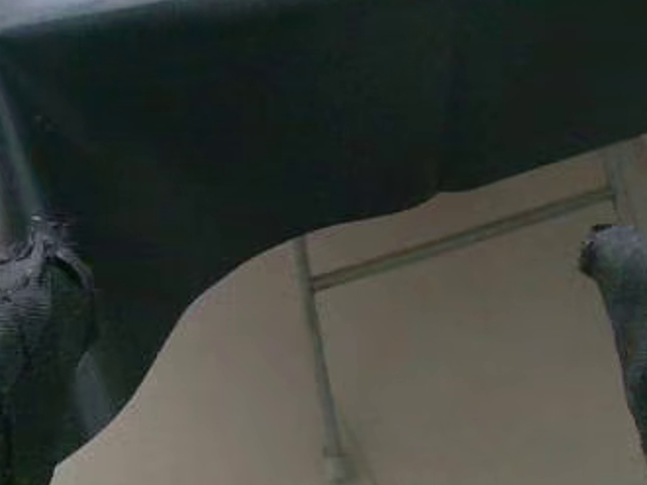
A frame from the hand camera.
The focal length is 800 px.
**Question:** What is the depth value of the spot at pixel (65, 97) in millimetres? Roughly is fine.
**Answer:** The camera is separated from the spot at pixel (65, 97) by 214 mm.

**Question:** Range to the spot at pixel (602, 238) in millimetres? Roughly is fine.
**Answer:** From the viewpoint of this photo, the spot at pixel (602, 238) is 106 mm away.

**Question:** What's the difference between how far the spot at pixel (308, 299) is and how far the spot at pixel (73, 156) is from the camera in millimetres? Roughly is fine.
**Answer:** The distance from the camera to the spot at pixel (308, 299) exceeds that to the spot at pixel (73, 156) by 596 mm.

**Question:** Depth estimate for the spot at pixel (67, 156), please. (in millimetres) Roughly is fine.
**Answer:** The spot at pixel (67, 156) appears at a camera distance of 222 mm.

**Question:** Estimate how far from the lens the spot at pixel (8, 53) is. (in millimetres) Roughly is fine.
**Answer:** The z-distance from the camera to the spot at pixel (8, 53) is 204 mm.

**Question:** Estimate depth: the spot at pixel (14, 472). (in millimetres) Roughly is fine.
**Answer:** The depth of the spot at pixel (14, 472) is 76 mm.

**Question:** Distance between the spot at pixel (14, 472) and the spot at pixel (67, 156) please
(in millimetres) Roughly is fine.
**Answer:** The direct distance between the spot at pixel (14, 472) and the spot at pixel (67, 156) works out to 159 mm.

